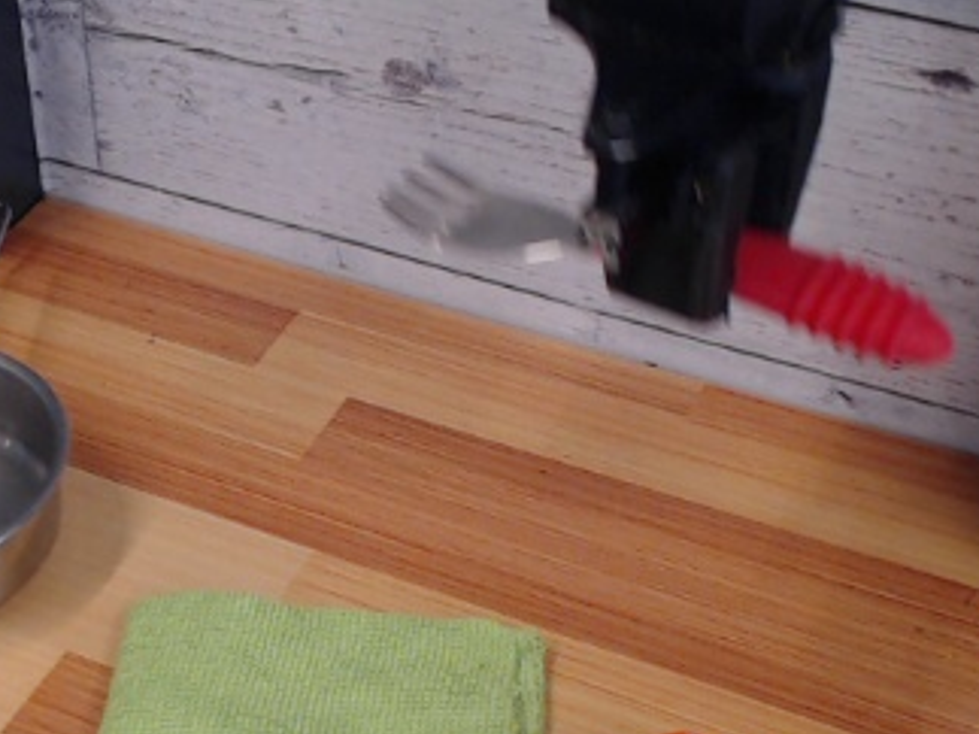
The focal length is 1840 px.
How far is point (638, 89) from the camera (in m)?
0.361
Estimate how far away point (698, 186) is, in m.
0.372
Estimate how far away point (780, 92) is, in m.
0.393
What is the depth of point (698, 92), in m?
0.359
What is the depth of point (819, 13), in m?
0.406
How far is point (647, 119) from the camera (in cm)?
35.4
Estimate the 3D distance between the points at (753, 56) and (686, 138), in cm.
2.0
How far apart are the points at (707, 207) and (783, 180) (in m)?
0.044
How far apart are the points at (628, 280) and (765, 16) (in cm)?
7.2
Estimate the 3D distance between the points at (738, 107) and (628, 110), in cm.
4.1
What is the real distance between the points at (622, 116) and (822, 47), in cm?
6.6
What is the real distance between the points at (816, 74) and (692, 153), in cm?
4.3
